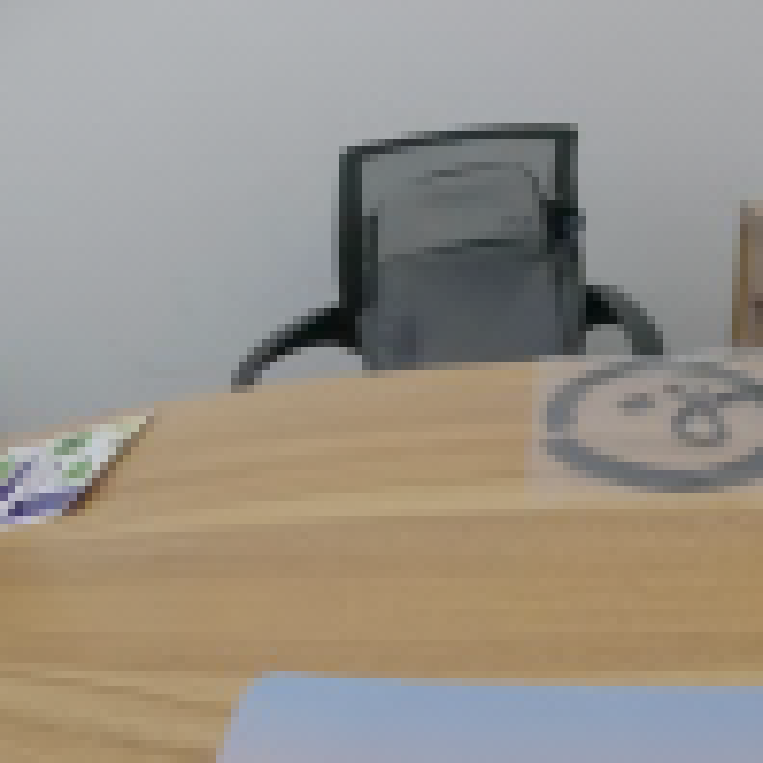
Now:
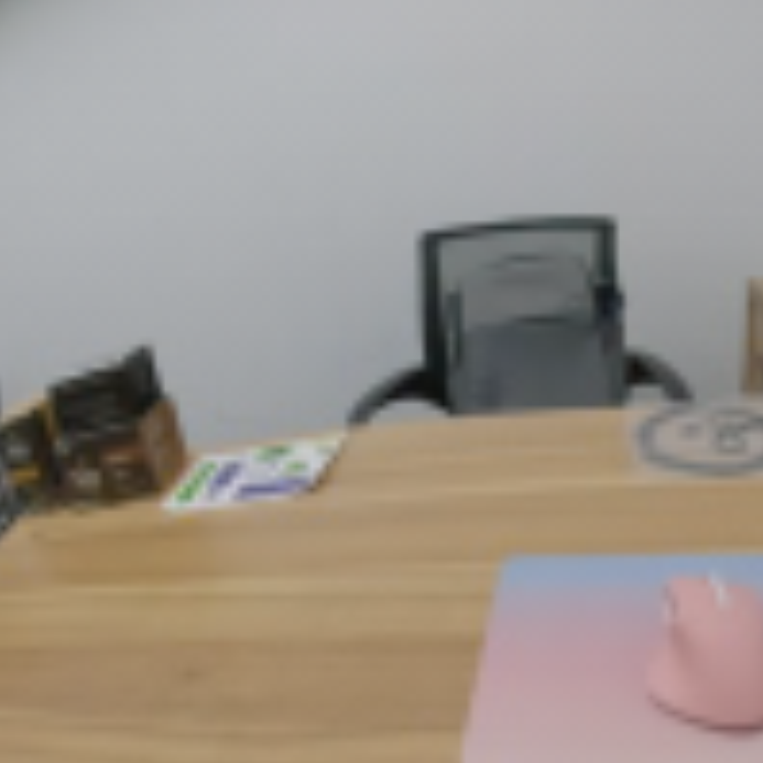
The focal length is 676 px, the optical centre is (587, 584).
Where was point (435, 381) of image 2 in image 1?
[345, 321]
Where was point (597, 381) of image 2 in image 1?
[543, 322]
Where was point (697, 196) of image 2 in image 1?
[683, 110]
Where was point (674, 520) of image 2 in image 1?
[580, 591]
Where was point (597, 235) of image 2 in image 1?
[555, 144]
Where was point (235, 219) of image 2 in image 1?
[154, 151]
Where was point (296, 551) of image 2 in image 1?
[19, 622]
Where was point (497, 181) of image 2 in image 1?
[444, 91]
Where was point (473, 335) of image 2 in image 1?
[389, 266]
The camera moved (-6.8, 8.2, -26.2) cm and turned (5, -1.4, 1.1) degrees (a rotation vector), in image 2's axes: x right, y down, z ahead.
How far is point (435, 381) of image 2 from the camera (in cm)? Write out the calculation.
Same point in image 1: (345, 321)
Lens distortion: too large to triangulate
Depth by eye ≈ 133.6 cm
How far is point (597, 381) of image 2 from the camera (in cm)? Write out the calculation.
Same point in image 1: (543, 322)
Lens distortion: too large to triangulate
Depth by eye ≈ 123.2 cm
